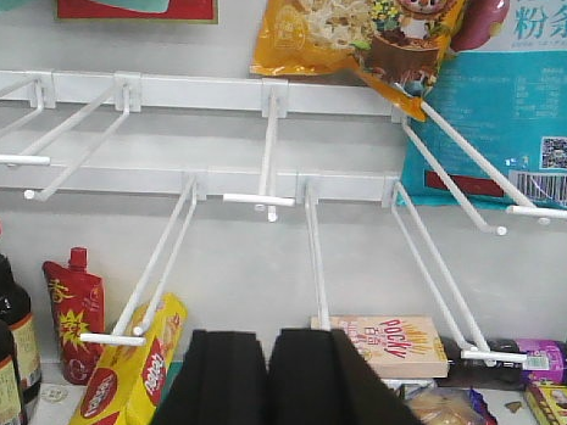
Query: What distance separates the Pocky box at <394, 345> from the camera? No need to be exact.
Result: Around 71 centimetres
Query: How far from the camera would you say the yellow Nabati box at <126, 378> is? No need to be exact.
Result: Around 61 centimetres
Query: Can you tell how far the point at <140, 418> is from the camera? No need to be exact.
Result: Around 58 centimetres
Query: Calculate the distance from the yellow Nabati box at <126, 378> to the Pocky box at <394, 345>. No need to be exact.
Result: Around 31 centimetres
Query: Give me the range from the camera to the point at <466, 290>. No need to be exact.
Result: Around 75 centimetres
Query: How far is the point at <115, 135> from me, looking through this camera? No need to be exact.
Result: Around 65 centimetres
